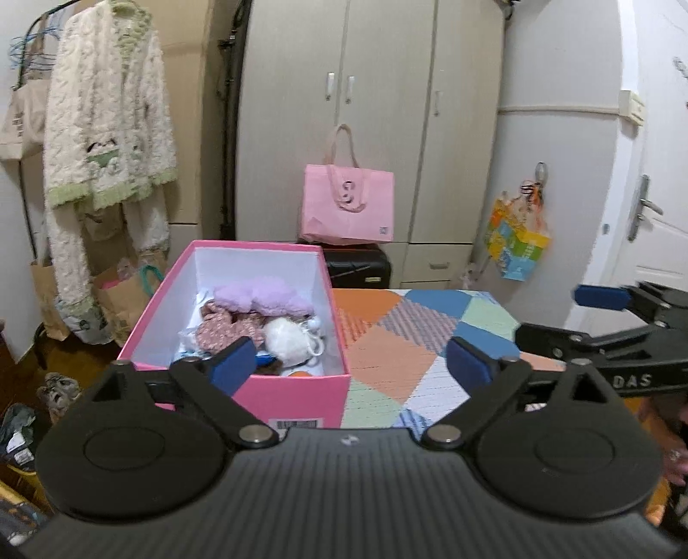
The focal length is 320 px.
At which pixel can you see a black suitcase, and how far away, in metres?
(359, 267), 1.071 metres

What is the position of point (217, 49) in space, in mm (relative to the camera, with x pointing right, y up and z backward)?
(-534, 890, -1025)

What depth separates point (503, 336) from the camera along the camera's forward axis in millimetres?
508

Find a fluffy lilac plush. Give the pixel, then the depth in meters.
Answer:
[258,295], 0.365 meters

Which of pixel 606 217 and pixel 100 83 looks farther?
pixel 606 217

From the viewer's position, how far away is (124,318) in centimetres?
90.2

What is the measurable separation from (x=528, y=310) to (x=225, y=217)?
4.273 feet

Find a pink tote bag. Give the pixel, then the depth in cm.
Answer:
(348, 207), 108.4 cm

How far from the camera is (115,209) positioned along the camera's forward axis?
1044 mm

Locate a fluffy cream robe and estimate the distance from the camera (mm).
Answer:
[108, 129], 648 mm

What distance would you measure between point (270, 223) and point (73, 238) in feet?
2.33

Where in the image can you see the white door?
(649,194)

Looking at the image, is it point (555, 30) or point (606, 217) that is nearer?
point (606, 217)

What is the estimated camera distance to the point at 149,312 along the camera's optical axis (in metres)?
0.29

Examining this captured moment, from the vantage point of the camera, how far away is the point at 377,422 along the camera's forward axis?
1.090 ft

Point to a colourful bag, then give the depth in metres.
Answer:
(516, 245), 0.974 metres

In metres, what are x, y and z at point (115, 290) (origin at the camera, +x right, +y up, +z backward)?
(-0.769, -0.085, -0.864)

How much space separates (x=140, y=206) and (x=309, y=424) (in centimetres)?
111.4

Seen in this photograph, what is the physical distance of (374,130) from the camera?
1.11 meters

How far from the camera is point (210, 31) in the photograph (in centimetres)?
91.5

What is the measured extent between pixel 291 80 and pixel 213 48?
0.41 m

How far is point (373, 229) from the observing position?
1100mm

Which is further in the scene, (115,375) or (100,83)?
(100,83)
